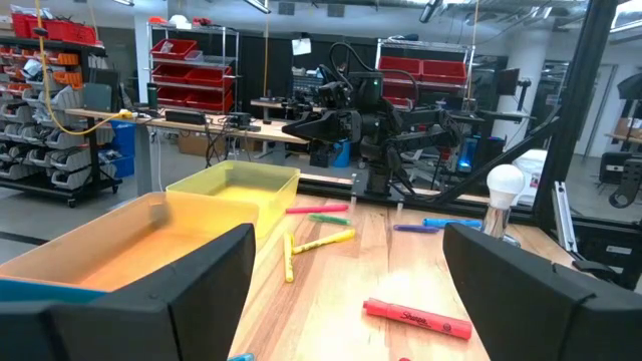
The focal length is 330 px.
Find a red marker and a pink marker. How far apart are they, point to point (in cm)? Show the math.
Red marker: at (455, 327), depth ≈ 36.1 cm
Pink marker: at (337, 207), depth ≈ 70.5 cm
Gap across the image ≈ 16.2 cm
Depth gap = 70.5 - 36.1 = 34.4 cm
Distance = √(gap across the image² + depth gap²) = √(16.2² + 34.4²) = 38.0 cm
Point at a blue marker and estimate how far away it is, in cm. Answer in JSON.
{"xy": [431, 222], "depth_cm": 65.6}
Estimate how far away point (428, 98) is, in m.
4.382
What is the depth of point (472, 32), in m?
4.602
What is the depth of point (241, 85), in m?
5.091
